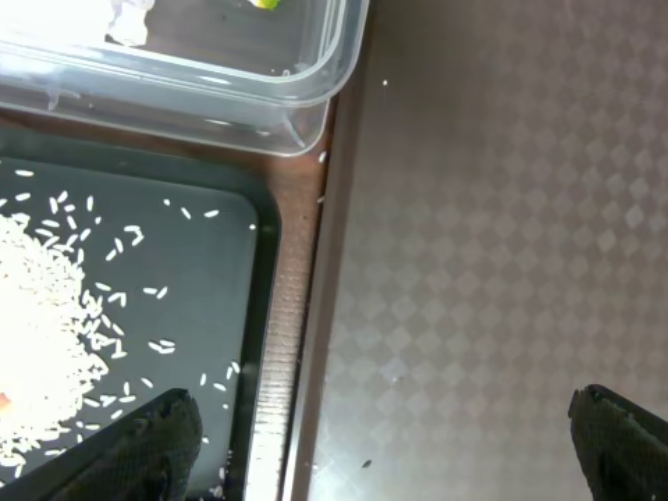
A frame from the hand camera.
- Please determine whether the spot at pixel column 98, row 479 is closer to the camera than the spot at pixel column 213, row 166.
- Yep
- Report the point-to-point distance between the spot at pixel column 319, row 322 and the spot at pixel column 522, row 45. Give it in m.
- 0.194 m
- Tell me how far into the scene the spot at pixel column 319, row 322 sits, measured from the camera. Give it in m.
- 0.242 m
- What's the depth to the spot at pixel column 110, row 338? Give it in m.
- 0.229 m
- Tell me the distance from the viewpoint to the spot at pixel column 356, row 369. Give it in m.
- 0.247 m
